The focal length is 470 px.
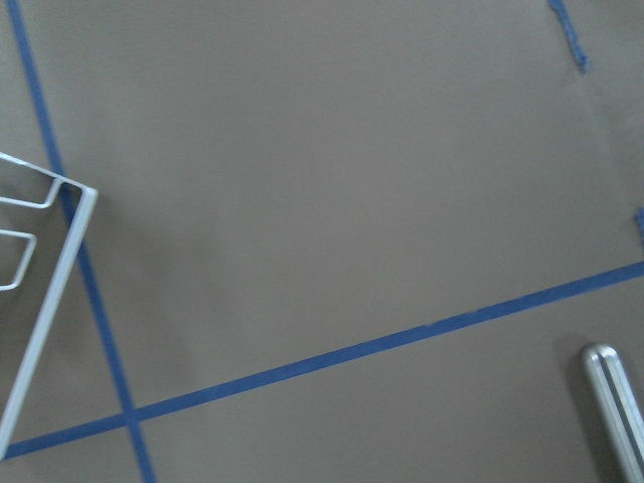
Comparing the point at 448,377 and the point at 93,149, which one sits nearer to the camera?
the point at 448,377

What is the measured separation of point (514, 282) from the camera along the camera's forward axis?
0.319 metres

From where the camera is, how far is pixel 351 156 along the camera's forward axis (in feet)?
1.090

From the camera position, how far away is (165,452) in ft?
1.083

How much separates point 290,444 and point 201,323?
0.342 feet

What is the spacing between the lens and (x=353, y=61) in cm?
33.6

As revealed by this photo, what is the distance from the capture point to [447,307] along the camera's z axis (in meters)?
0.322

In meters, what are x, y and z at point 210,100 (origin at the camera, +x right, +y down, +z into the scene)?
(-0.082, -0.105, 0.342)

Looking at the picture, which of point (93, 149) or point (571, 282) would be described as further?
point (93, 149)

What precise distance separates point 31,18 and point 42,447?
32.1 cm

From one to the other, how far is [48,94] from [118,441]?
0.261 meters

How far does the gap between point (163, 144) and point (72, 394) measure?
0.633 feet

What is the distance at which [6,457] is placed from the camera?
33.8 cm

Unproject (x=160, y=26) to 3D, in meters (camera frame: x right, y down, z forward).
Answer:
(-0.120, -0.162, 0.348)

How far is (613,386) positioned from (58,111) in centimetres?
43.9

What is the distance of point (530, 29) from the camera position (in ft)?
1.075

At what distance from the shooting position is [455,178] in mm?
326

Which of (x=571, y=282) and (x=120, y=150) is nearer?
(x=571, y=282)

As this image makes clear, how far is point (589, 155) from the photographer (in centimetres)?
32.0

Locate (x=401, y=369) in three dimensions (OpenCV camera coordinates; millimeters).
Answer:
(55, 86, 321)

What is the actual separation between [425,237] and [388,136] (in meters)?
0.076
